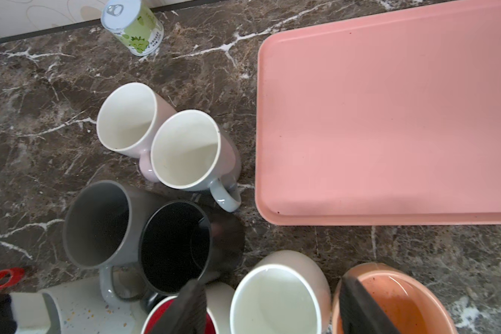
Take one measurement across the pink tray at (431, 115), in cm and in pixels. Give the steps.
Real size ≈ 27.3 cm
Edges: (442, 3), (444, 223)
Size in pixels = √((444 - 442)² + (223 - 3)²) = 220 px
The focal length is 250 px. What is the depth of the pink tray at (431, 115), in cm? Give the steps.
Depth = focal length · real size / size in pixels = 250 · 27.3 / 220 = 31.0 cm
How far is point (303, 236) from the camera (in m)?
0.309
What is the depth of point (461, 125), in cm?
30.0
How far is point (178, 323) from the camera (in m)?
0.070
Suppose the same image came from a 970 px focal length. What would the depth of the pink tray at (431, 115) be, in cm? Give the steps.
Depth = focal length · real size / size in pixels = 970 · 27.3 / 220 = 120.4 cm
